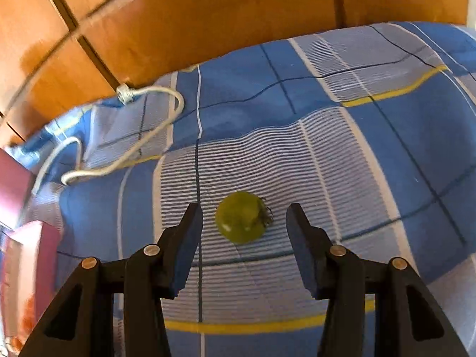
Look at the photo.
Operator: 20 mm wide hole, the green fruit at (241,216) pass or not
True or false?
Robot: False.
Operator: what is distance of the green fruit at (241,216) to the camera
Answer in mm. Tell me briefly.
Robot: In camera coordinates, the green fruit at (241,216) has a depth of 124 mm.
